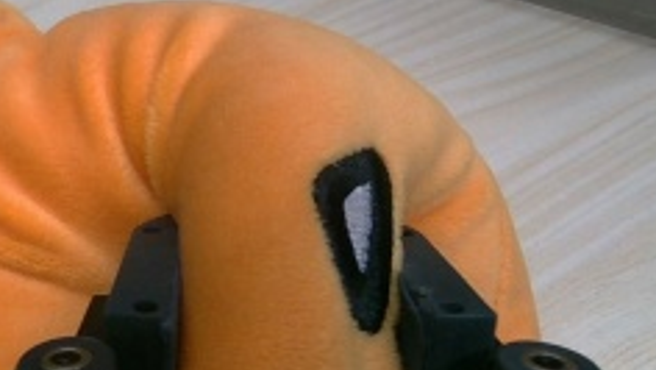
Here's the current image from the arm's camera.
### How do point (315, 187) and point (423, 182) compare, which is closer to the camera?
Weighing point (315, 187) against point (423, 182) for camera distance, the nearer is point (315, 187).

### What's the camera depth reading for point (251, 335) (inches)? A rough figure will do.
The picture puts point (251, 335) at a depth of 3 inches.

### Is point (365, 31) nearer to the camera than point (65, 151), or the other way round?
The nearer to the camera, of point (65, 151) and point (365, 31), is point (65, 151).

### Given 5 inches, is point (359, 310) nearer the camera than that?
yep

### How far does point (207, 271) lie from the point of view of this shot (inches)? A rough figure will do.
The range from the camera to point (207, 271) is 3 inches.

